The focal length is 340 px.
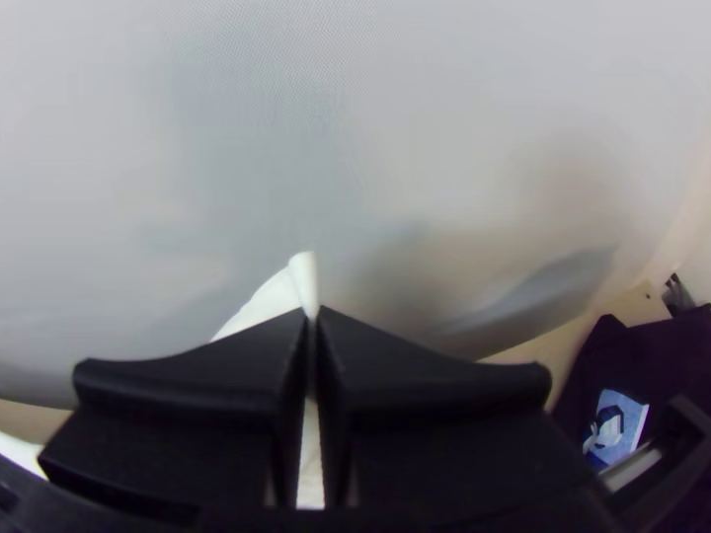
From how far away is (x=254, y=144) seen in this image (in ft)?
0.471

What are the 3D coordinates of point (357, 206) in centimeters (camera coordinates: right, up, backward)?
(0.2, 3.3, -18.9)

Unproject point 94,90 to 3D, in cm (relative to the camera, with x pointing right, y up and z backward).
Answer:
(-11.0, 7.3, -9.8)

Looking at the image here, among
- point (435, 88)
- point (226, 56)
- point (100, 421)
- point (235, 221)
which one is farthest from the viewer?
point (235, 221)

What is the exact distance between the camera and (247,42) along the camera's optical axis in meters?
0.109

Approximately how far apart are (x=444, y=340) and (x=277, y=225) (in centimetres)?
23.3

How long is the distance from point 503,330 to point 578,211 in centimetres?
17.1

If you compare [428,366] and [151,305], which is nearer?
[428,366]

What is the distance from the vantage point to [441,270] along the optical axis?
0.843ft

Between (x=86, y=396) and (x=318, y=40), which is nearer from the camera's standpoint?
(x=86, y=396)

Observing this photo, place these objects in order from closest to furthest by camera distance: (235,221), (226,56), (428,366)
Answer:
(428,366)
(226,56)
(235,221)

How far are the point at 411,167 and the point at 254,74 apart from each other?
9.7cm

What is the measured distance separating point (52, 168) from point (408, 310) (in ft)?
0.885

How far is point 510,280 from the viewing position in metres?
0.307

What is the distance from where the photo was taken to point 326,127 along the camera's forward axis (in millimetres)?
148

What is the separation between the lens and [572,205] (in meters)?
0.257

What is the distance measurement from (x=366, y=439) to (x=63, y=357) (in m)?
0.328

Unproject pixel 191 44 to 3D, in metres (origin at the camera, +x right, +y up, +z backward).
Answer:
(-0.063, 0.087, -0.101)

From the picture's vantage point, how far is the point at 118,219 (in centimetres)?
14.8

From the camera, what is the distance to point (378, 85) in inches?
5.46

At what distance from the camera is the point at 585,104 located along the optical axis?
0.178 meters

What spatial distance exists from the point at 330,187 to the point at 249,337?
4.67 inches
